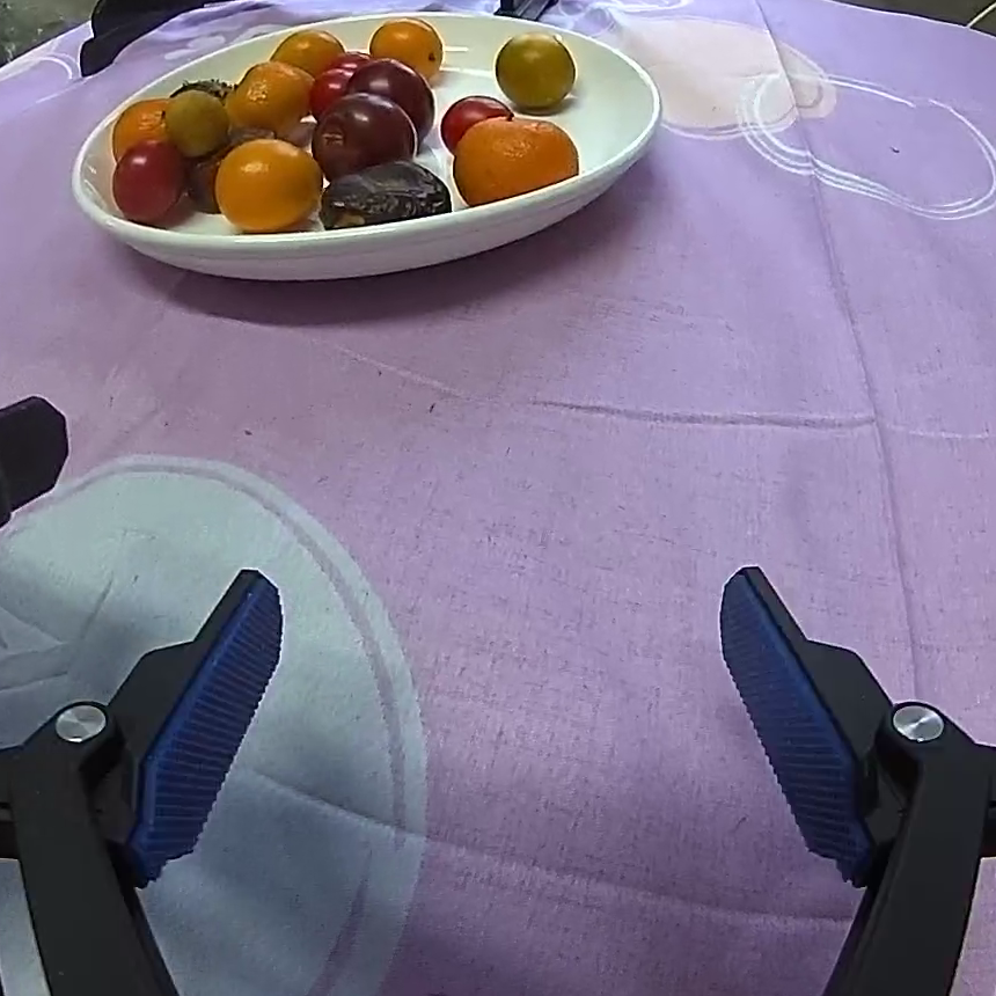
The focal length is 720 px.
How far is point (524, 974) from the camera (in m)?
0.100
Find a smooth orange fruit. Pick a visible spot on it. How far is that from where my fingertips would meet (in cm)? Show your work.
Where the fingertips would meet: pixel (509, 590), depth ≈ 12.9 cm
Smooth orange fruit: pixel (509, 155), depth ≈ 23.2 cm
Ahead = object depth - fingertip depth = 23.2 - 12.9 = 10.3 cm
Right of the fingertips ≈ 0.1 cm
Down from the fingertips ≈ -11.7 cm
Total distance = √(ahead² + right² + down²) = √(10.3² + 0.1² + (-11.7)²) = 15.6 cm
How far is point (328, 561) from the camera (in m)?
0.167
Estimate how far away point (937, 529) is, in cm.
16.5
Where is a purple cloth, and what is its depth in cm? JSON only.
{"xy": [881, 338], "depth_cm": 21.7}
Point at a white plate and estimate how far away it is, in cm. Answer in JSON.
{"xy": [612, 114], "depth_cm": 30.5}
